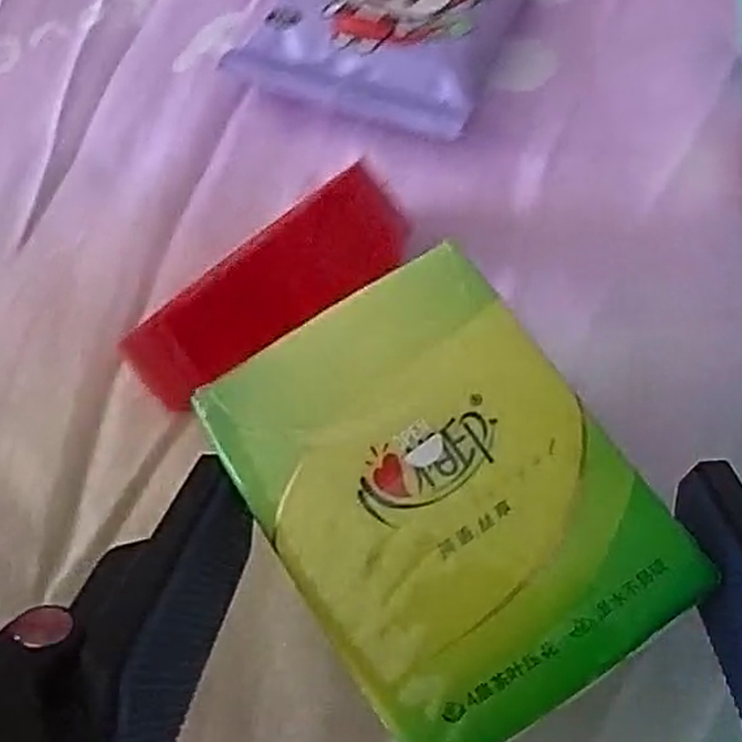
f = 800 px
Query: Cropping in from just one edge, from which edge, top or bottom, would the purple wipes pack @ [393, 17] survive longer than the green tissue pack @ [474, 541]?
[1] bottom
[2] top
Result: 1
Query: If both were the same real size, which would look bigger in the photo: the green tissue pack @ [474, 541] or the purple wipes pack @ [393, 17]?
[1] the green tissue pack
[2] the purple wipes pack
Result: 1
